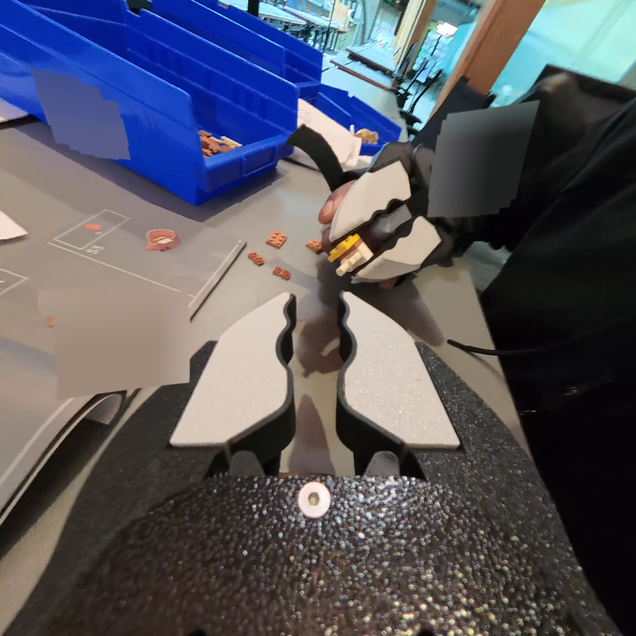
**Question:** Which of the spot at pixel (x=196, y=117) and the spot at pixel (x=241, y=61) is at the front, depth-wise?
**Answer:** the spot at pixel (x=241, y=61)

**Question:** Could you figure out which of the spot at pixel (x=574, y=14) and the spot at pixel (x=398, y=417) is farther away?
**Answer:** the spot at pixel (x=574, y=14)

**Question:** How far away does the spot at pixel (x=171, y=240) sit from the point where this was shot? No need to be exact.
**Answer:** approximately 10 in

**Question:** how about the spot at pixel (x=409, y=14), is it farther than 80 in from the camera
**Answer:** yes

